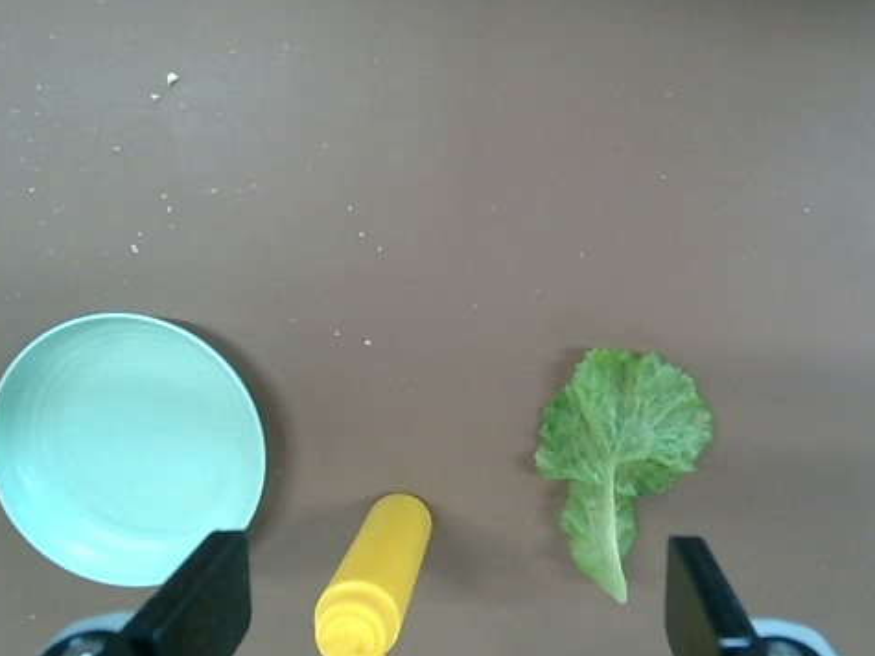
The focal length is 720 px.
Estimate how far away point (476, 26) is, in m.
0.483
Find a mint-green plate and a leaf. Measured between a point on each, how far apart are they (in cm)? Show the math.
Mint-green plate: at (124, 428), depth ~ 51.7 cm
Leaf: at (627, 426), depth ~ 49.4 cm
Gap across the image ~ 36.3 cm
Depth gap = 51.7 - 49.4 = 2.3 cm
Total distance = sqrt(gap across the image**2 + depth gap**2) = sqrt(36.3**2 + 2.3**2) = 36.4 cm
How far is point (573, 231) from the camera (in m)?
0.498
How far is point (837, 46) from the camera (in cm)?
48.0
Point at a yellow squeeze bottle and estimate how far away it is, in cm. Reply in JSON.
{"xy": [361, 607], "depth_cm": 37.4}
